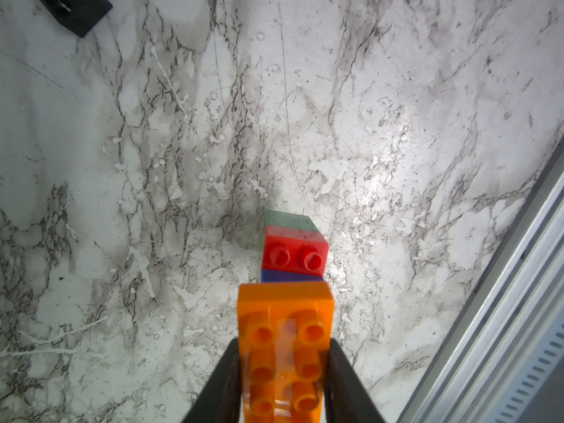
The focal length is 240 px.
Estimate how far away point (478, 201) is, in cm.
21.8
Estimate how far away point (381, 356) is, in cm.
24.5
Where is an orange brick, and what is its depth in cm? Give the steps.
Position in the image: (284, 312)
Opposite edges: (239, 352), (328, 352)
Apparent size = 328 - 239 = 89 px
Real size ≈ 3.1 cm
Depth = focal length · real size / apparent size = 240 · 3.1 / 89 = 8.4 cm
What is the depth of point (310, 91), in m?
0.181
